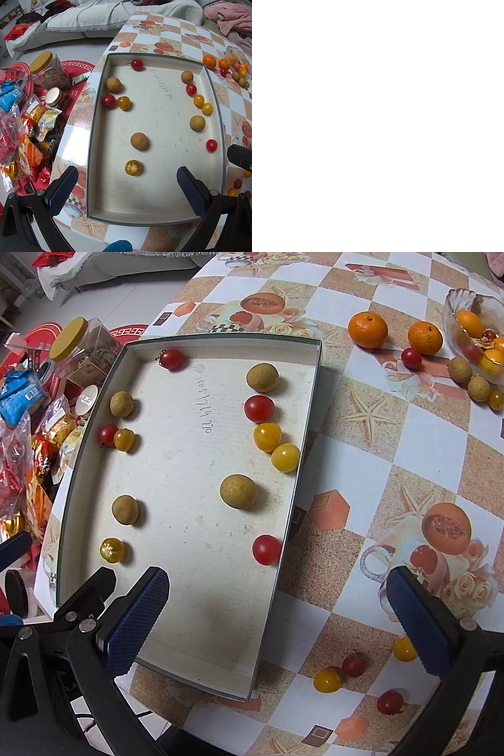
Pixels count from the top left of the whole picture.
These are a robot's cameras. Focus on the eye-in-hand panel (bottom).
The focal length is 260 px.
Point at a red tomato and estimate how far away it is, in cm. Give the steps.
Location: (265, 550)
Edge pixels: (262, 564), (270, 534)
Apparent span = √((270 − 262)² + (564 − 534)²) = 31 px
Actual span ≈ 2.3 cm
Distance = focal length × actual span ÷ apparent span = 260 × 2.3 ÷ 31 = 19.3 cm
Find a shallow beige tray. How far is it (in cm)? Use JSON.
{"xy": [307, 427], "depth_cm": 17.7}
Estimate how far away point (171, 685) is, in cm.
18.4
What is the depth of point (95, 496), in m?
0.22
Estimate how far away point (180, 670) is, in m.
0.17
